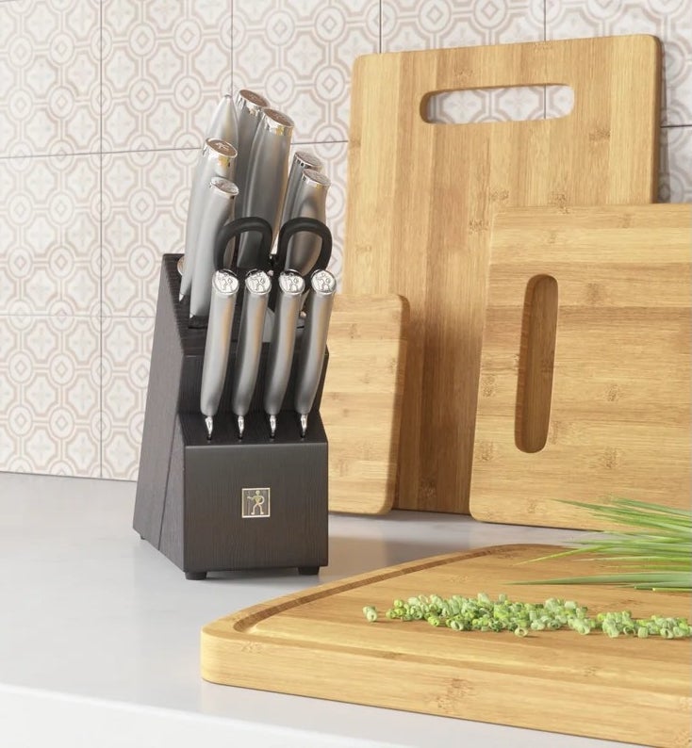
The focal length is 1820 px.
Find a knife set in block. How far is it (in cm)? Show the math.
Location: (227, 466)
Edge pixels: (162, 263), (267, 565)
Span in pixels = sqrt((267 - 162)^2 + (565 - 263)^2) = 320 px
True span ≈ 22.8 cm
Depth = focal length * true span / span in pixels = 1820 * 22.8 / 320 = 129.7 cm
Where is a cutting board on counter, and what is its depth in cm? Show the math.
Location: (460, 202)
Edge pixels: (396, 503), (547, 43)
Span in pixels = sqrt((547 - 396)^2 + (503 - 43)^2) = 484 px
True span ≈ 44.2 cm
Depth = focal length * true span / span in pixels = 1820 * 44.2 / 484 = 166.2 cm
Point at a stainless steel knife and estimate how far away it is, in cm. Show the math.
Location: (217, 343)
Edge pixels: (207, 437), (226, 271)
Span in pixels = sqrt((226 - 207)^2 + (437 - 271)^2) = 167 px
True span ≈ 11.8 cm
Depth = focal length * true span / span in pixels = 1820 * 11.8 / 167 = 128.6 cm
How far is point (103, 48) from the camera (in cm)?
188.5
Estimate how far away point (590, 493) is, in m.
1.542
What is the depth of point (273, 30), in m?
1.797
